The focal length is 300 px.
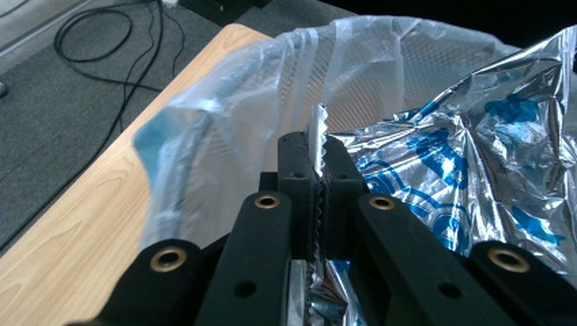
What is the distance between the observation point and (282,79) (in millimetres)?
164

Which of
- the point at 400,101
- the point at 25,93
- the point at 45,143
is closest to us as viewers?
the point at 400,101

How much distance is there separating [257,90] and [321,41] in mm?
49

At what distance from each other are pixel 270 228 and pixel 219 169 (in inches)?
3.48

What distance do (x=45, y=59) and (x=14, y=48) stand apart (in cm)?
15.2

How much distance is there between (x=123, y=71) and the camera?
1.267 metres

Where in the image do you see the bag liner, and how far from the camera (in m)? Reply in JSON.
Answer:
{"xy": [225, 136], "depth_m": 0.145}

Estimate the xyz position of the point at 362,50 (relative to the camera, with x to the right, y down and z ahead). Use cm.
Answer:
(4.5, -6.9, 18.0)

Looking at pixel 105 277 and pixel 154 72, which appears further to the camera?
pixel 154 72

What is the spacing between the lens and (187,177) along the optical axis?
124 millimetres

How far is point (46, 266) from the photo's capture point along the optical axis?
0.347 m

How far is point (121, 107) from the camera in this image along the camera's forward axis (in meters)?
1.183

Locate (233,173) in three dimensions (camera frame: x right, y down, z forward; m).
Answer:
(-0.030, 0.005, 0.163)

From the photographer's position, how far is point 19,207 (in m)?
0.980

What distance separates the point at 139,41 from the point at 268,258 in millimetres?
1572

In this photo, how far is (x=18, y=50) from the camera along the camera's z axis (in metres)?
1.275

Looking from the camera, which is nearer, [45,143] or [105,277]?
[105,277]

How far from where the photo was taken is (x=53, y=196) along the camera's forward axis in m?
1.004

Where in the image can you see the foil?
[468,169]
